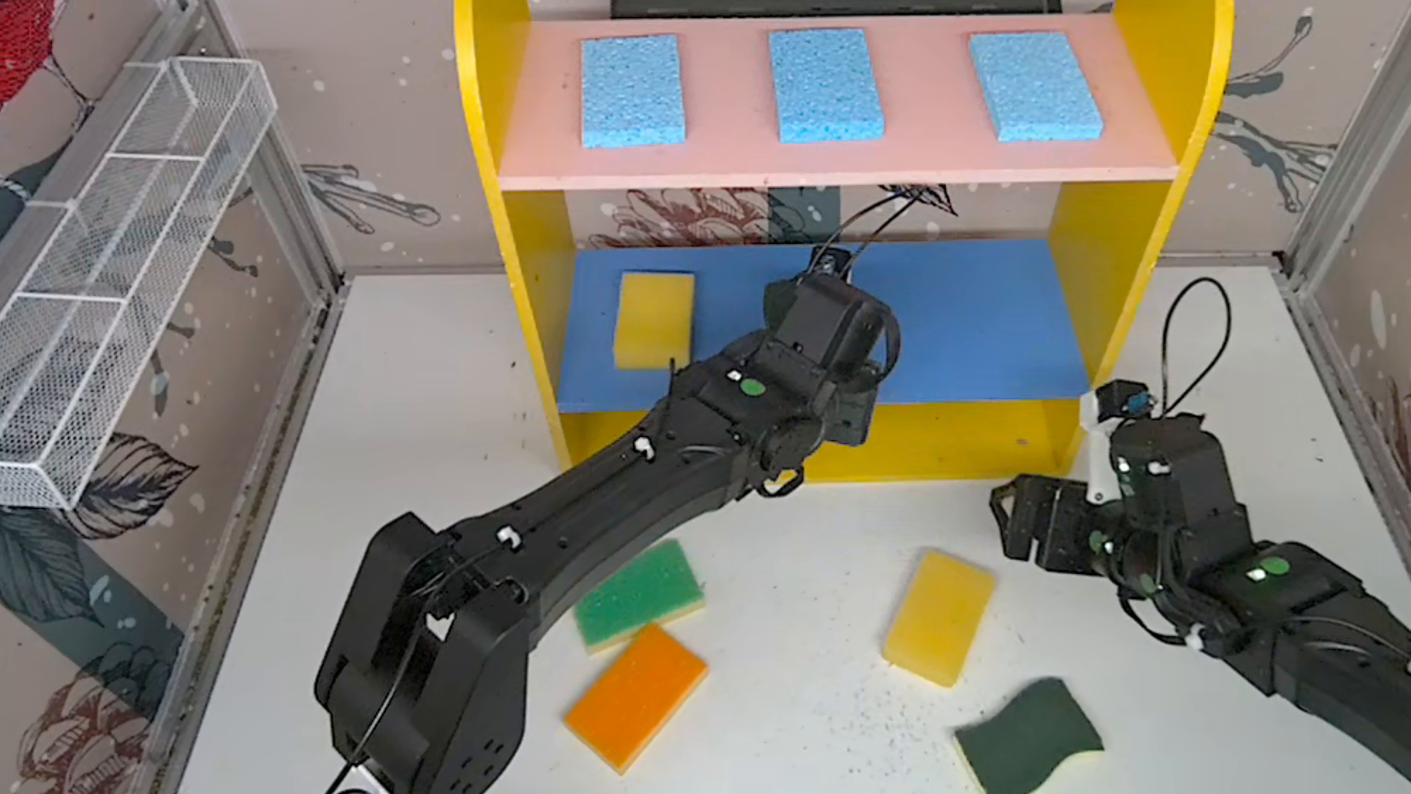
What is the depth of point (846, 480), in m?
1.023
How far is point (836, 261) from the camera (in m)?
0.777
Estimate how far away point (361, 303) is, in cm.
122.1
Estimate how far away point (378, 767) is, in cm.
49.8
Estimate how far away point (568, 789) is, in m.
0.847
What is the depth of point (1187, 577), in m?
0.635
